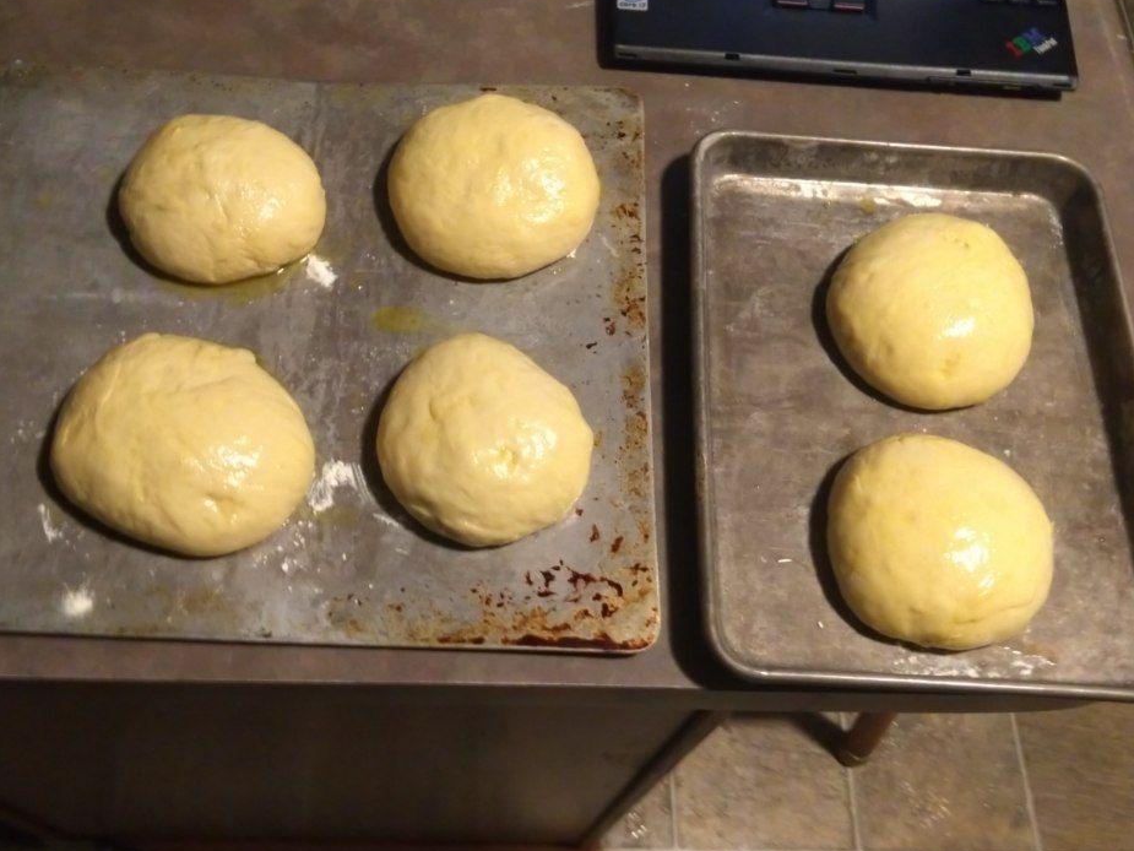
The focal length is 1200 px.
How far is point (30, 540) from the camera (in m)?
0.59
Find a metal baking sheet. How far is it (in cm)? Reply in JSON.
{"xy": [318, 326], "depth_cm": 65.6}
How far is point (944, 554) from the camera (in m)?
0.59
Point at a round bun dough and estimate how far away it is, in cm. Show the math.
Location: (182, 444)
Endpoints: (59, 416), (310, 476)
Size in pixels = √((310 - 59)² + (476 - 416)²) = 258 px
Actual size ≈ 12.7 cm
Distance = focal length × actual size / size in pixels = 1200 × 12.7 / 258 = 59.1 cm
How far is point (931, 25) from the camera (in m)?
0.73
